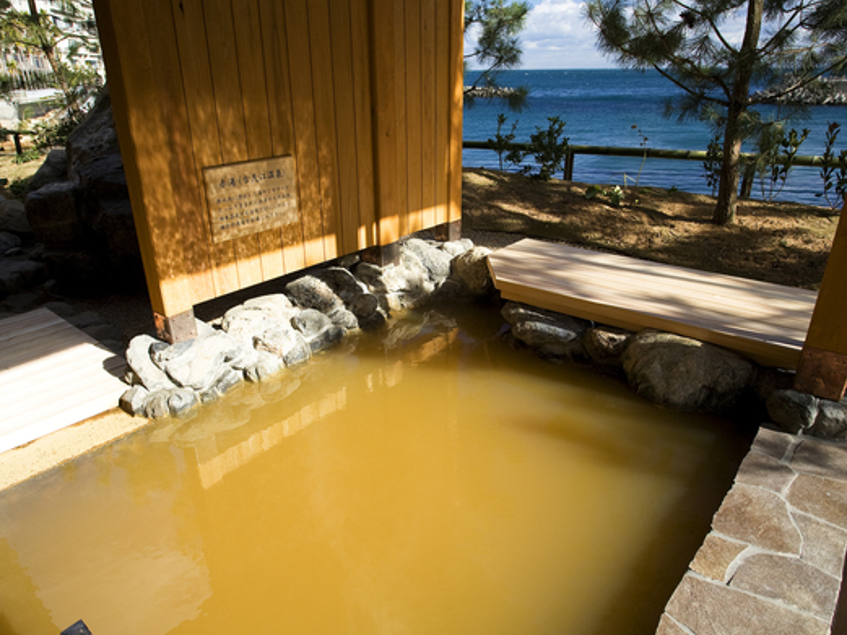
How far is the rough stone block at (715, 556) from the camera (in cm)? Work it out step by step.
Edge pixels: (726, 538), (705, 576)
True span ≈ 17.9 cm
Apparent span = √((726 − 705)² + (576 − 538)²) = 43 px
Focal length ≈ 590 px
Depth = focal length × true span ÷ apparent span = 590 × 17.9 ÷ 43 = 245.6 cm
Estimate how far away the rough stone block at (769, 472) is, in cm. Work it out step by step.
Edge pixels: (739, 466), (793, 479)
True span ≈ 27.3 cm
Apparent span = √((793 − 739)² + (479 − 466)²) = 56 px
Depth = focal length × true span ÷ apparent span = 590 × 27.3 ÷ 56 = 287.6 cm
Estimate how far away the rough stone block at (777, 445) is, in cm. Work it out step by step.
Edge pixels: (755, 436), (791, 453)
True span ≈ 21.3 cm
Apparent span = √((791 − 755)² + (453 − 436)²) = 40 px
Depth = focal length × true span ÷ apparent span = 590 × 21.3 ÷ 40 = 314.2 cm
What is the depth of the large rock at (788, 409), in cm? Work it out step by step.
Edge pixels: (766, 409), (819, 409)
True span ≈ 28.8 cm
Apparent span = 819 − 766 = 53 px
Depth = focal length × true span ÷ apparent span = 590 × 28.8 ÷ 53 = 320.6 cm
